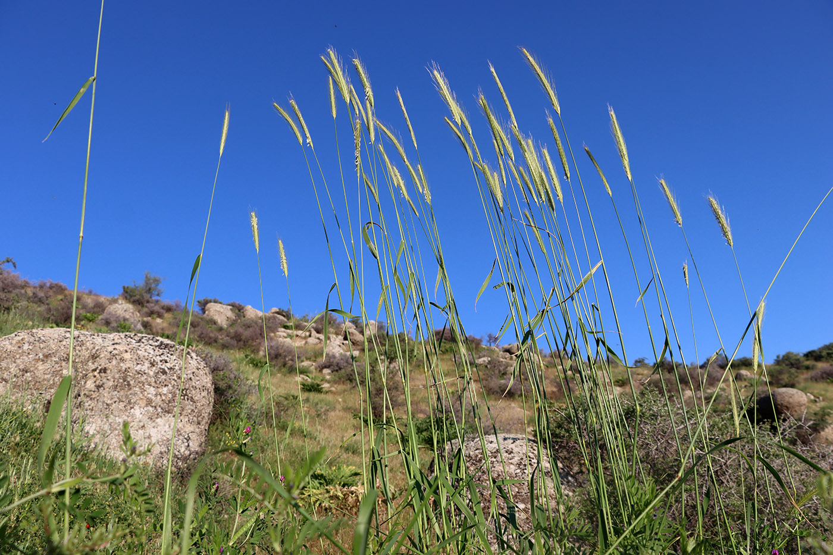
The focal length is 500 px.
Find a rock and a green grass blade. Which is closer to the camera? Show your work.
Rock: at (512, 470), depth ≈ 249.8 cm
Green grass blade: at (53, 418), depth ≈ 65.7 cm
Depths: 65.7 < 249.8
Closer to the camera: green grass blade
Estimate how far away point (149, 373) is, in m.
2.96
